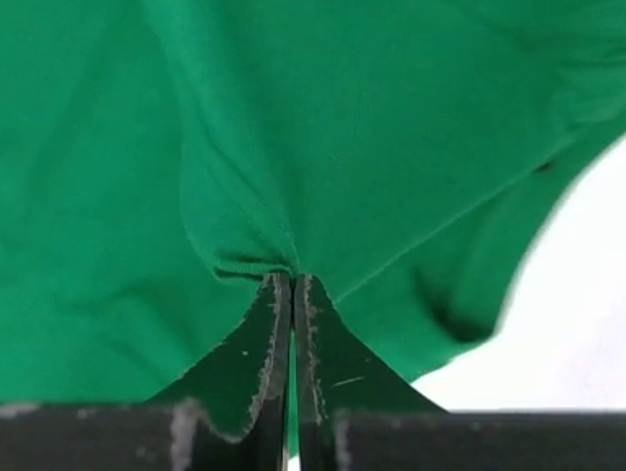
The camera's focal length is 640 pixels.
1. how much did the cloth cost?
i can't tell its price from a photo.
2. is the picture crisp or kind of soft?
kind of soft and blurry
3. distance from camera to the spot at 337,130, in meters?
0.297 m
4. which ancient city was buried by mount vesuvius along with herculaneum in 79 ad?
pompeii
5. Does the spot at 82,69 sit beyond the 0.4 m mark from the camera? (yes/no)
no
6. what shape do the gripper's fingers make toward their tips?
they taper inward to a narrow point, a bit like a triangle.
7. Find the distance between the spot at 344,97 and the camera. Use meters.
0.296 m
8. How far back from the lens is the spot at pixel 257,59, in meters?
0.289 m
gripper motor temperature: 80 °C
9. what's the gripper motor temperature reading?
80 °c
